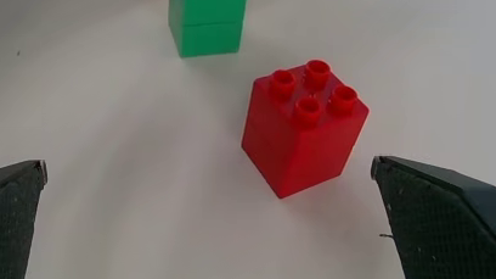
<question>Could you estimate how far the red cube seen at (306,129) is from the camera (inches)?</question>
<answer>The depth is 6.7in.</answer>
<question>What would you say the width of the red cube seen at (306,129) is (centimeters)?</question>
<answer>Around 5.0cm across.</answer>
